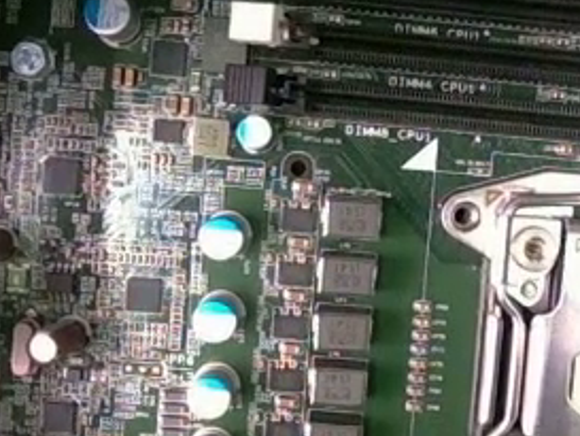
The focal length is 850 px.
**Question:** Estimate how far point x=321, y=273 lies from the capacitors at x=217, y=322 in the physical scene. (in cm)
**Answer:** Around 2.1 centimetres

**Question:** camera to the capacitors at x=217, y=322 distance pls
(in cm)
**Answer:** Around 15.6 centimetres

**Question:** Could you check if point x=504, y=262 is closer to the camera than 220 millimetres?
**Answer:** Yes

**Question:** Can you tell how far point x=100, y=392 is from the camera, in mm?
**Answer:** Around 166 millimetres

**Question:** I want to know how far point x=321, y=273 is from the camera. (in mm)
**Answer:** Around 156 millimetres

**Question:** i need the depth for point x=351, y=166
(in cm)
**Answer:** Around 16.1 centimetres

